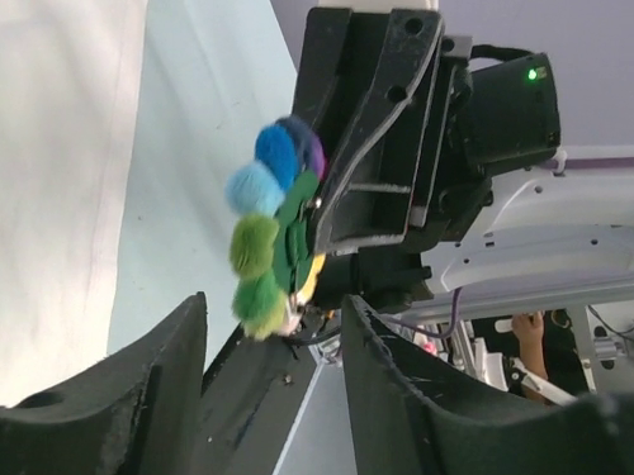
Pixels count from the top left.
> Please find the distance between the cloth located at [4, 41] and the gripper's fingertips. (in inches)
roughly 10.4 inches
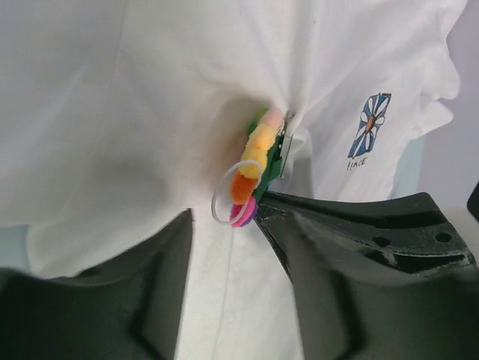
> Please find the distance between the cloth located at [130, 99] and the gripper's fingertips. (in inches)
roughly 2.9 inches
